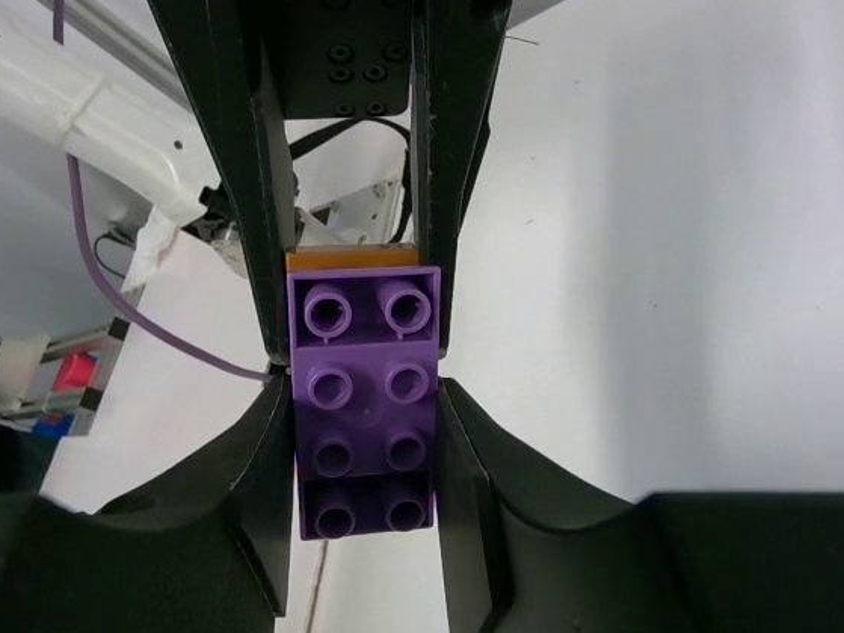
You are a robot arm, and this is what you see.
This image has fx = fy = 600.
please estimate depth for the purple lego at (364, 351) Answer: 12.5 cm
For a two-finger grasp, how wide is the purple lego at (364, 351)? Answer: 3.0 cm
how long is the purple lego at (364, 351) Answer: 6.0 cm
